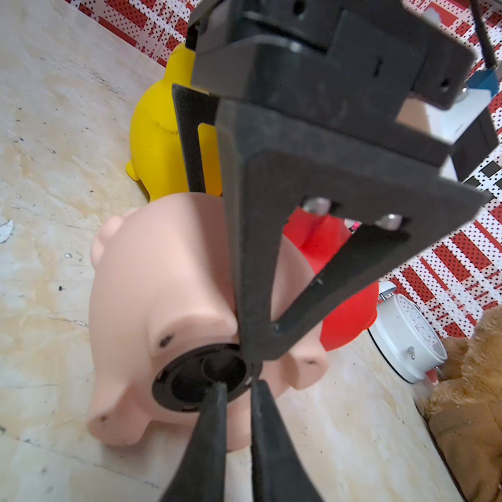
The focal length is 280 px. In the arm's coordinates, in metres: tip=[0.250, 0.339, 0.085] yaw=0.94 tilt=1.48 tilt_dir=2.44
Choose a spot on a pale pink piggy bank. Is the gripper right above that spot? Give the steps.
Pale pink piggy bank: pixel (164, 326)
Where the gripper would land: (137, 476)
Offset right in the image ≈ -0.035 m (as if seen from straight overhead; perspective puts the point's pixel right of the landing spot)
Offset up in the image ≈ 0.008 m
Image right, in the arm's axes = (cos(yaw), sin(yaw)) = (cos(0.94), sin(0.94)) = (0.590, 0.808)
Image up, in the arm's axes = (-sin(yaw), cos(yaw)) = (-0.808, 0.590)
Move = offset right · image right + offset up · image up = -0.035 · (0.590, 0.808) + 0.008 · (-0.808, 0.590) = (-0.027, -0.024) m
New position = tip + move = (0.250, 0.339) + (-0.027, -0.024) = (0.223, 0.315) m
Distance to move = √((-0.027)² + (-0.024)²) = 0.036 m
Lined up (within 0.02 m)? 0.036 ≥ 0.02, so no
